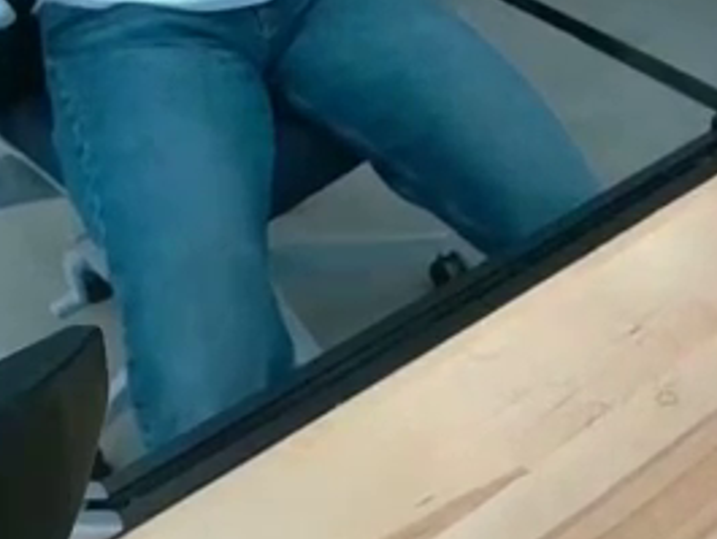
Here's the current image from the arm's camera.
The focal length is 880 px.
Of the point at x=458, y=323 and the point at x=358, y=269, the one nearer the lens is the point at x=458, y=323.
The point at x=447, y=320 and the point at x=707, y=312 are 3 in apart.
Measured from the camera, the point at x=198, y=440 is 11 in away.
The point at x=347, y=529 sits 10 in from the camera.
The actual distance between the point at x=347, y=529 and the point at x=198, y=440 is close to 2 in.
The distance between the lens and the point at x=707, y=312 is 11 in.
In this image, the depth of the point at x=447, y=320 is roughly 12 in.
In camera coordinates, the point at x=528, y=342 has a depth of 11 in.
